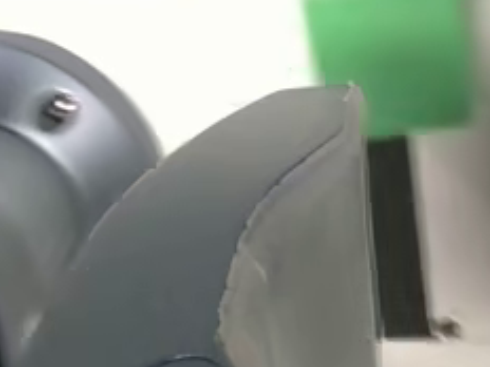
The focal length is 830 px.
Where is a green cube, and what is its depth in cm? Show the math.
Pixel: (385, 9)
Opposite edges: (312, 48), (470, 34)
Size in pixels = √((470 − 312)² + (48 − 34)²) = 159 px
Physical size ≈ 4.0 cm
Distance = focal length × physical size / size in pixels = 830 × 4.0 / 159 = 20.9 cm
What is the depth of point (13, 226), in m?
0.231
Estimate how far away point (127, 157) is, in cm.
26.6
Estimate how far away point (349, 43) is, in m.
0.208
